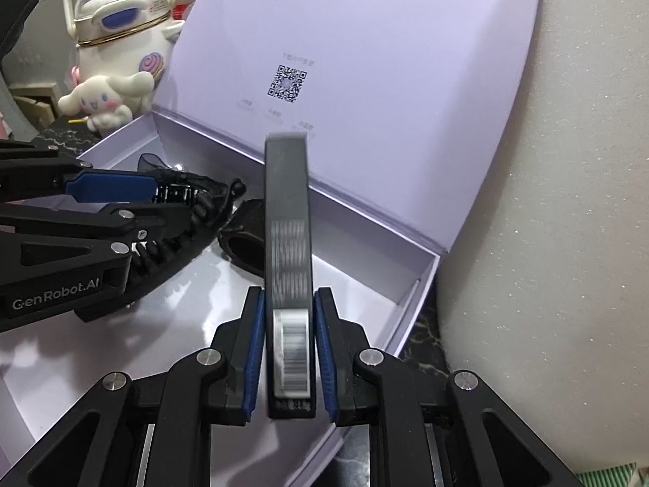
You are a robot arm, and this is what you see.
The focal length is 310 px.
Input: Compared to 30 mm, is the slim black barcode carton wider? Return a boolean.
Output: False
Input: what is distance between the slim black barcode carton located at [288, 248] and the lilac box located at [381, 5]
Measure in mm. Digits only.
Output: 133
